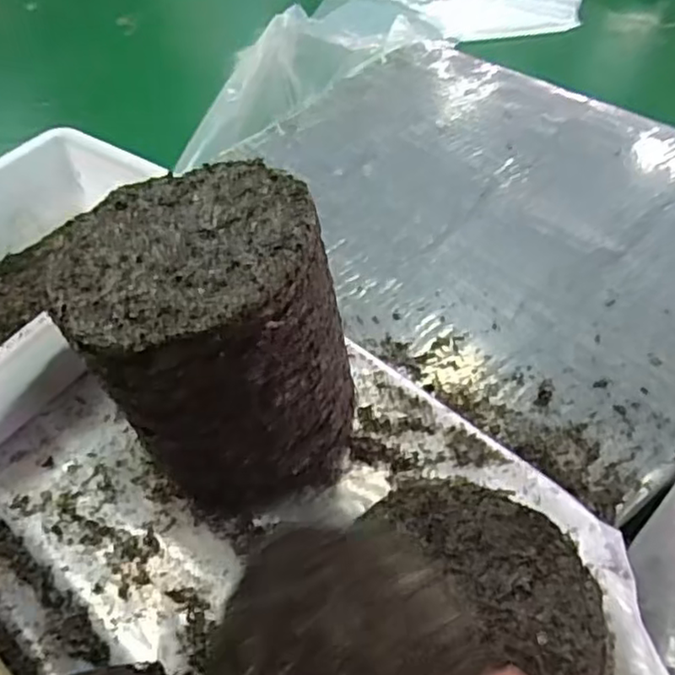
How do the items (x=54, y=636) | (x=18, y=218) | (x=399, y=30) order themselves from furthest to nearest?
1. (x=399, y=30)
2. (x=18, y=218)
3. (x=54, y=636)

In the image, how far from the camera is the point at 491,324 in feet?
2.713

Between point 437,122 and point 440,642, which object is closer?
point 440,642

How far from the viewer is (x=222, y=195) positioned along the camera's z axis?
20.72 inches

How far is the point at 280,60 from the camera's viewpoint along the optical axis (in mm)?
1337

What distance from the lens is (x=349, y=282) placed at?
2.904 ft

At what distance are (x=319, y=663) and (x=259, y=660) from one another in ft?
0.161

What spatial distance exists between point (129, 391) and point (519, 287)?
55.4 centimetres

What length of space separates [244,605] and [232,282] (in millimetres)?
212

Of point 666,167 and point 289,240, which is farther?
point 666,167

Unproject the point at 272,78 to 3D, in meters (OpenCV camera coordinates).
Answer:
(-0.129, -0.517, 1.337)

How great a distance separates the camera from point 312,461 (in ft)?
1.912

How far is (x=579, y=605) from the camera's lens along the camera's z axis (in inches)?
18.39

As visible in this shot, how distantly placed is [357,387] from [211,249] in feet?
0.822

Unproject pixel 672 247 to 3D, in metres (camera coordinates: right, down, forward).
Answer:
(0.440, -0.118, 0.879)

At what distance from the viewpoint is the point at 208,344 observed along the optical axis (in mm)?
437

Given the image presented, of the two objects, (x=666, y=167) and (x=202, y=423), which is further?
(x=666, y=167)

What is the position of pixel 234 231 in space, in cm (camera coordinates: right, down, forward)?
(-7.6, -7.8, 49.4)

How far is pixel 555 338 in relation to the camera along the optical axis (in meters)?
0.802

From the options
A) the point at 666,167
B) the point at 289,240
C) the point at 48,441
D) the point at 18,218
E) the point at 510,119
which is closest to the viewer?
the point at 289,240

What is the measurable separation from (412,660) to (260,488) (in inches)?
10.07

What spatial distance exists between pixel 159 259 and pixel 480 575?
33.2 cm

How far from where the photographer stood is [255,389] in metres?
0.485
